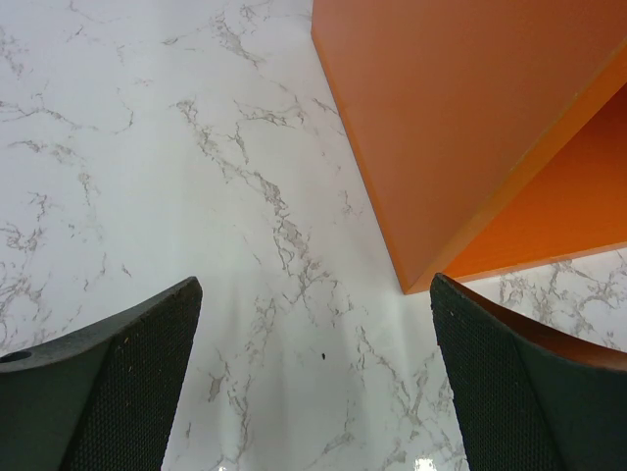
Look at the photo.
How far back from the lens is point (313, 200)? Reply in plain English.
Along the camera's viewing axis, point (313, 200) is 9.9 in out.
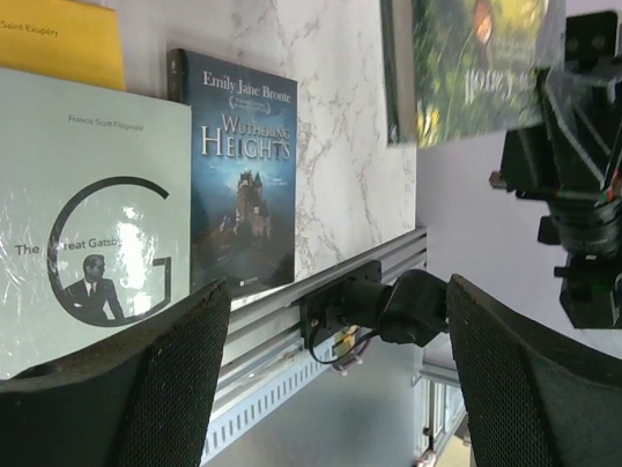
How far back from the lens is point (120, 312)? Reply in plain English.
Along the camera's viewing axis, point (120, 312) is 12.9 in out.
